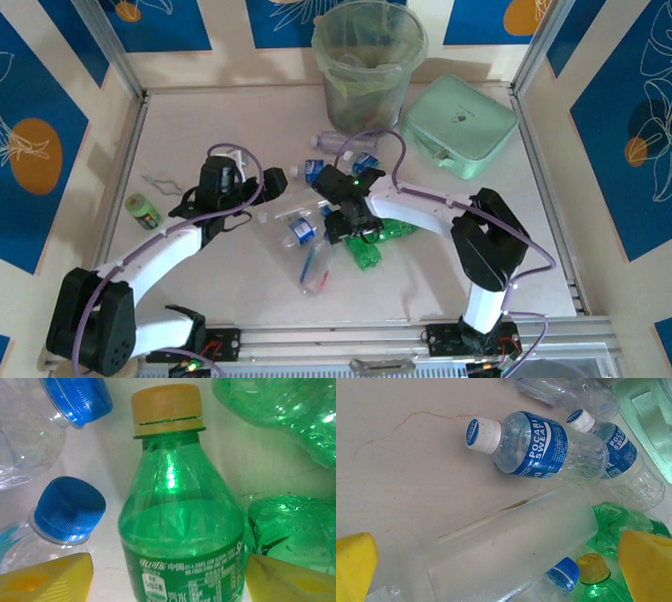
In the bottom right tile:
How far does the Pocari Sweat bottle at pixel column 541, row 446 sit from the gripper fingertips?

134mm

